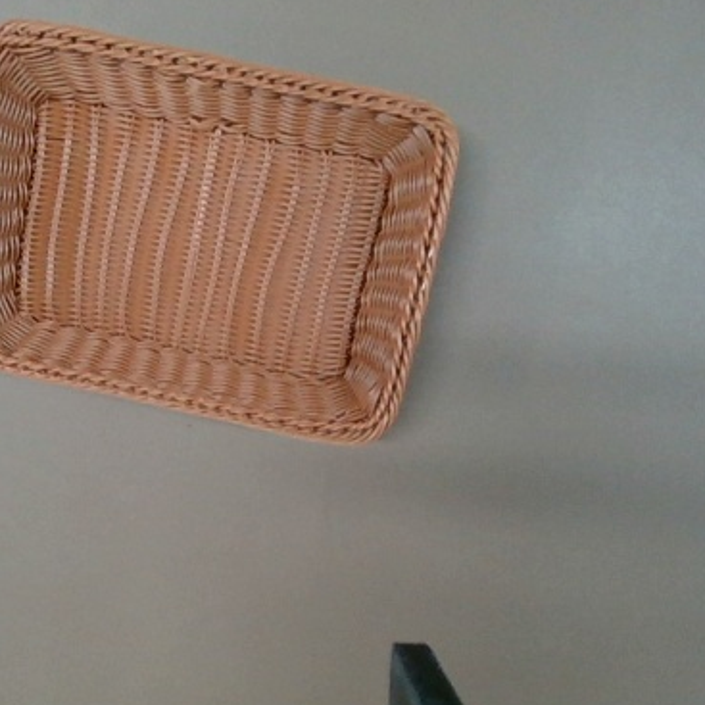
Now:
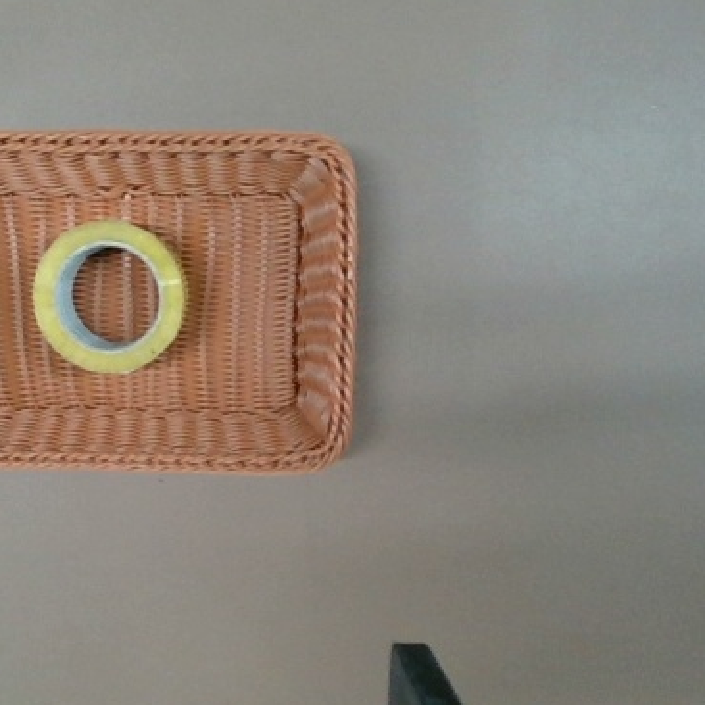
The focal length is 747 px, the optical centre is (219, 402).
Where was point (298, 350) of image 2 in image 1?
[358, 322]
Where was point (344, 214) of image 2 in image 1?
[439, 190]
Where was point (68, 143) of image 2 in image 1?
[174, 61]
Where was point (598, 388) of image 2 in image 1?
[648, 421]
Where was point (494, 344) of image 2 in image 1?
[555, 356]
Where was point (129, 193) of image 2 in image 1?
[221, 128]
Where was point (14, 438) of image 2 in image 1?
[55, 353]
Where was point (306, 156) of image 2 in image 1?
[412, 124]
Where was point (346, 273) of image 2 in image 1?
[428, 252]
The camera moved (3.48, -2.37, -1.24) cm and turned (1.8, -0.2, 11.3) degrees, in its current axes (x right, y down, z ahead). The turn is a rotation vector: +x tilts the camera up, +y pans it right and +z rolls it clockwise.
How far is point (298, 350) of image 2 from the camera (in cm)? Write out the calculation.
Same point in image 1: (358, 322)
Lens distortion: small
With the camera's turn undone = (358, 322) rotated by (-1.8, 0.2, -11.3) degrees = (344, 320)
Parallax in x = 344 - 298 = 46 px
Pixels from centre = 344 - 219 = 125 px
Depth = (focal length * move right - pixels from centre * move ahead) / parallax = (747 * 3.48 - 125 * (-1.24)) / 46 = (2599.56 - (-155)) / 46 = 2754.56 / 46 = 59.9 cm
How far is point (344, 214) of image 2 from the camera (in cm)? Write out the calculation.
Same point in image 1: (439, 190)
Lens distortion: small
With the camera's turn undone = (439, 190) rotated by (-1.8, 0.2, -11.3) degrees = (397, 176)
Parallax in x = 397 - 344 = 53 px
Pixels from centre = 397 - 219 = 178 px
Depth = (focal length * move right - pixels from centre * move ahead) / parallax = (747 * 3.48 - 178 * (-1.24)) / 53 = (2599.56 - (-220.72)) / 53 = 2820.28 / 53 = 53.2 cm
